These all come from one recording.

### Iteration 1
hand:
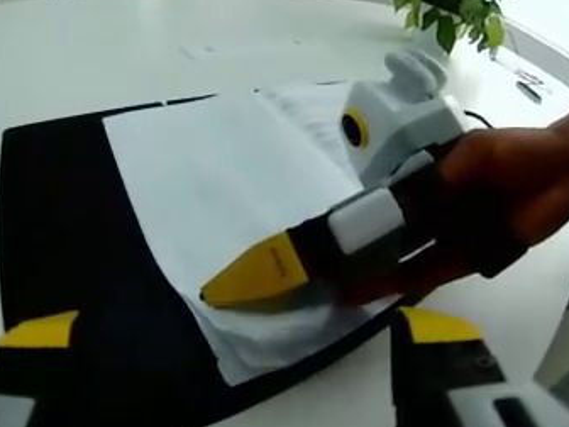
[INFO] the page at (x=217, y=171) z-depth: 305 millimeters
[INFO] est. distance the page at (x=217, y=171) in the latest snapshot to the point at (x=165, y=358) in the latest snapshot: 171 millimeters

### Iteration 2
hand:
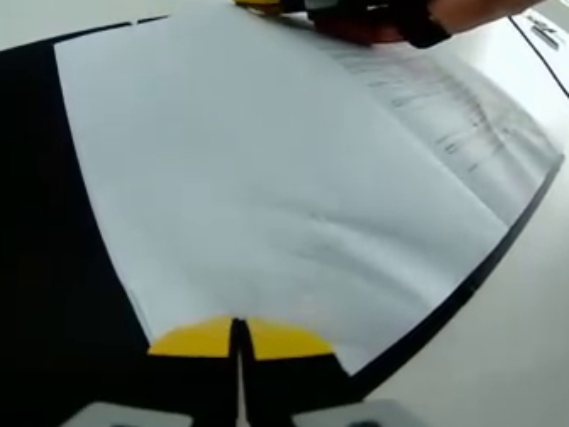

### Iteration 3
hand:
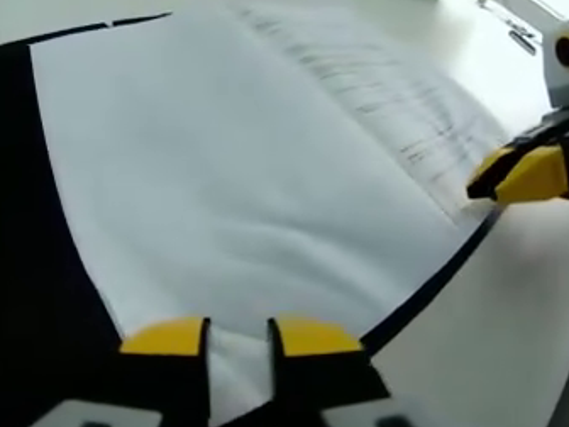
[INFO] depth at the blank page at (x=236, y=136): 202 millimeters
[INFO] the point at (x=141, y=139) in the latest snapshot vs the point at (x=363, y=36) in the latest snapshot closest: the point at (x=141, y=139) in the latest snapshot
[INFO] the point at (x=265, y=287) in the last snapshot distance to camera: 152 millimeters
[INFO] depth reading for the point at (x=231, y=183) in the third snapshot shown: 180 millimeters
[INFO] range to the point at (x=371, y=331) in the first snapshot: 227 millimeters
